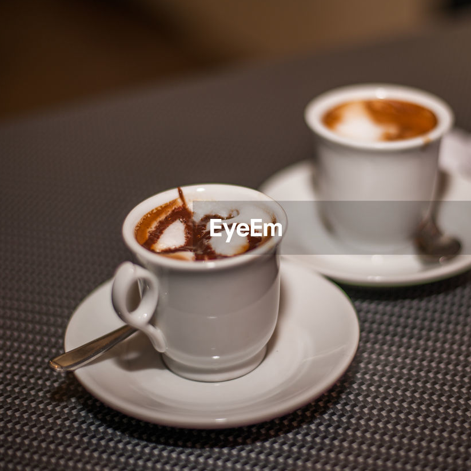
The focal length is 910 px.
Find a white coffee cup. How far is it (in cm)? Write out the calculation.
Position in the image: (203, 295)
Opposite edges: (187, 186), (216, 379)
Apparent span = √((216 − 187)² + (379 − 186)²) = 195 px
Physical span ≈ 7.6 cm
Depth = focal length × physical span / apparent span = 910 × 7.6 / 195 = 35.5 cm
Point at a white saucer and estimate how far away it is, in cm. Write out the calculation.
Position in the image: (237, 399)
Opposite edges: (79, 379), (356, 342)
Apparent span = √((356 − 79)² + (379 − 342)²) = 279 px
Physical span ≈ 11.2 cm
Depth = focal length × physical span / apparent span = 910 × 11.2 / 279 = 36.5 cm
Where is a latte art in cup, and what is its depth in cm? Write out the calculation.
Position in the image: (205, 228)
Opposite edges: (135, 231), (281, 227)
Apparent span = √((281 − 135)² + (231 − 227)²) = 146 px
Physical span ≈ 5.8 cm
Depth = focal length × physical span / apparent span = 910 × 5.8 / 146 = 36.2 cm
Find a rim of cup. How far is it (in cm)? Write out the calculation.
Position in the image: (193, 195)
Opposite edges: (122, 232), (286, 216)
Apparent span = √((286 − 122)² + (232 − 216)²) = 165 px
Physical span ≈ 6.5 cm
Depth = focal length × physical span / apparent span = 910 × 6.5 / 165 = 35.8 cm
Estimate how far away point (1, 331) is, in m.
0.40
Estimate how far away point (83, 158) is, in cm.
54.6
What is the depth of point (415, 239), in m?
0.47
